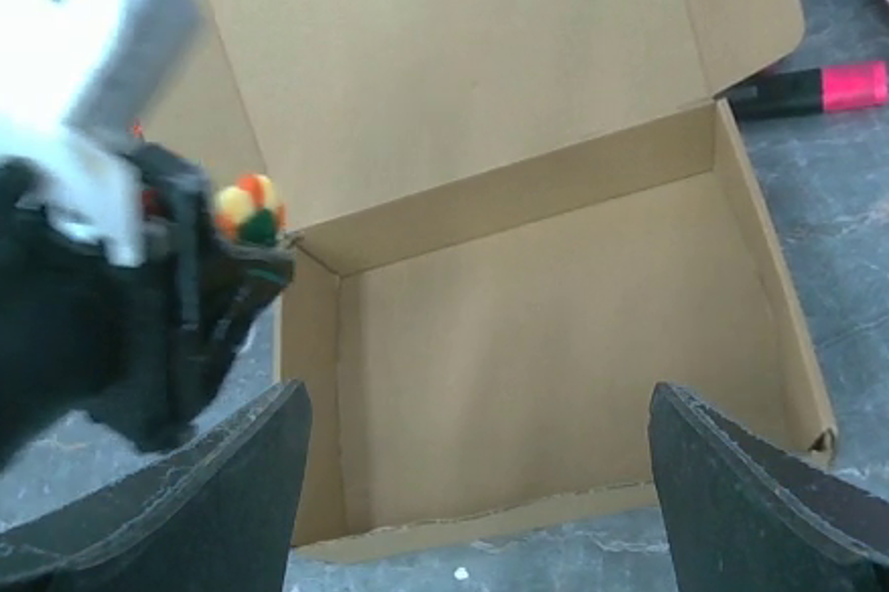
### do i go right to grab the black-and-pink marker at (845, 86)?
Yes.

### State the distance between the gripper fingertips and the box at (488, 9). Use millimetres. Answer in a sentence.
Measured from the fingertips, the box at (488, 9) is 314 millimetres away.

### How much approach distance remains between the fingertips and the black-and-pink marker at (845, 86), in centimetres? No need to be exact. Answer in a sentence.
Looking down the gripper's axis, the fingertips are behind the black-and-pink marker at (845, 86) by 28 centimetres.

